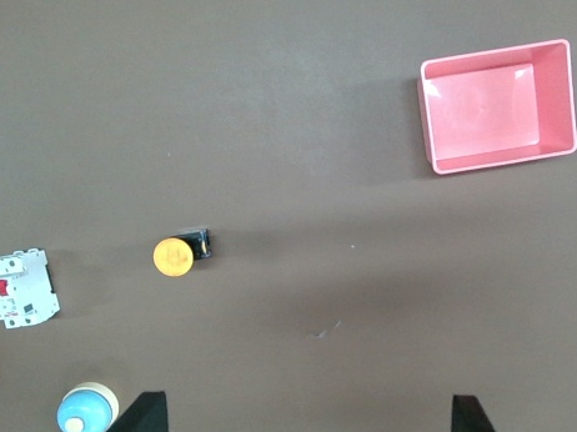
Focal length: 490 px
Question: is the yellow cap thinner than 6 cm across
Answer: Yep.

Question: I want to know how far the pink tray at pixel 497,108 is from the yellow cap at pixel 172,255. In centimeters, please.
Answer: 37.7 cm.

